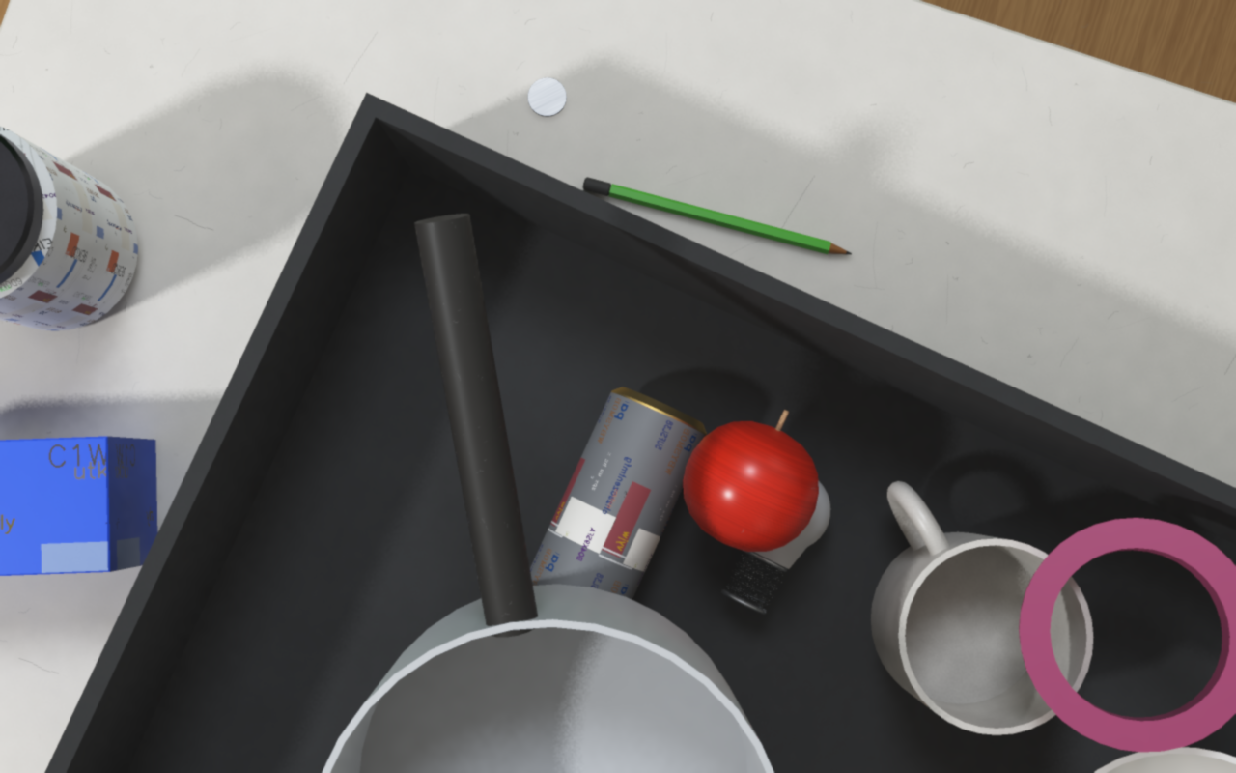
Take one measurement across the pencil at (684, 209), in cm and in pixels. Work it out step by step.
True size ~ 14.5 cm
Opposite edges: (583, 182), (851, 254)
Size in the image = sqrt((851 - 583)**2 + (254 - 182)**2) = 278 px
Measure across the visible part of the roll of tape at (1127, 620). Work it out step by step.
True size ~ 10.2 cm
Opposite edges: (1127, 519), (1127, 750)
Size in the image = 750 - 519 = 231 px
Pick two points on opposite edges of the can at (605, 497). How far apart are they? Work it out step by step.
True size ~ 5.2 cm
Opposite edges: (570, 481), (665, 524)
Size in the image = sqrt((665 - 570)**2 + (524 - 481)**2) = 104 px
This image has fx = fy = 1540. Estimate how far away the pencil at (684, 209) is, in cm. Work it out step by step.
Depth = focal length * true size / size in the image = 1540 * 14.5 / 278 = 80.3 cm
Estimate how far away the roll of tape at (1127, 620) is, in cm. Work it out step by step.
Depth = focal length * true size / size in the image = 1540 * 10.2 / 231 = 68.0 cm
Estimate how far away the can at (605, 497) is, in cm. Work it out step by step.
Depth = focal length * true size / size in the image = 1540 * 5.2 / 104 = 77.0 cm
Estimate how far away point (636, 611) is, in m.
0.713
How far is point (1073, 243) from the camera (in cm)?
81.4
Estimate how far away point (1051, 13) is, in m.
1.704
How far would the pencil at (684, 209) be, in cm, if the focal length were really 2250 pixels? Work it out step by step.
Depth = focal length * true size / size in the image = 2250 * 14.5 / 278 = 117.4 cm
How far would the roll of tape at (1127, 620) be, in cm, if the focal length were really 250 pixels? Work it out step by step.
Depth = focal length * true size / size in the image = 250 * 10.2 / 231 = 11.0 cm
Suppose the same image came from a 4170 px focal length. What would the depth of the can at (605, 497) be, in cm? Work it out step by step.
Depth = focal length * true size / size in the image = 4170 * 5.2 / 104 = 208.5 cm
